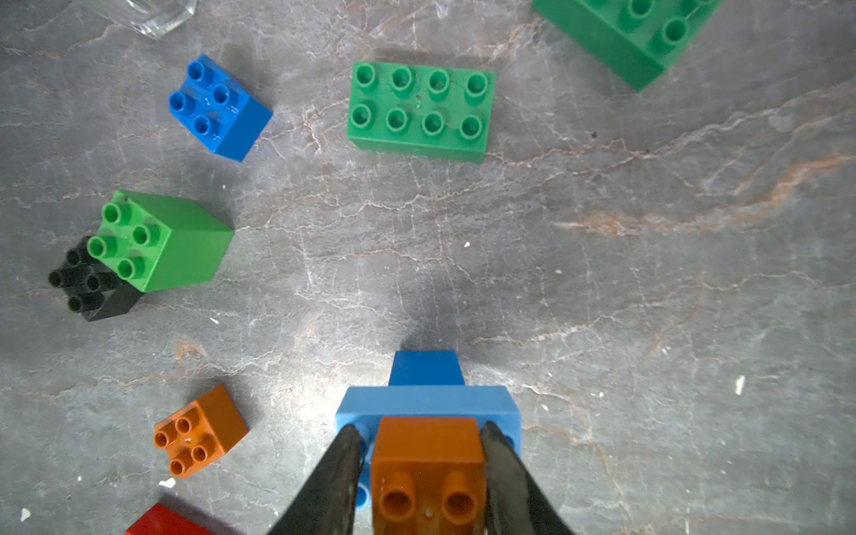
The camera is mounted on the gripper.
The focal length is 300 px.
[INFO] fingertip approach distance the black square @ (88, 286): 7.0 cm
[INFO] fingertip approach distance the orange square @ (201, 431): 4.3 cm
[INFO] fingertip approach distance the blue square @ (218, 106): 9.7 cm
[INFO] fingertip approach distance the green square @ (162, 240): 5.9 cm
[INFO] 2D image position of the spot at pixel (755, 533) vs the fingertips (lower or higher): lower
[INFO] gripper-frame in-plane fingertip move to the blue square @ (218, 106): left: 9.8 cm, up: 8.8 cm
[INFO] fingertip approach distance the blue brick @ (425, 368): 4.6 cm
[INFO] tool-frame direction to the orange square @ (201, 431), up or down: down
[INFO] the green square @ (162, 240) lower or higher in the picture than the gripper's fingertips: higher
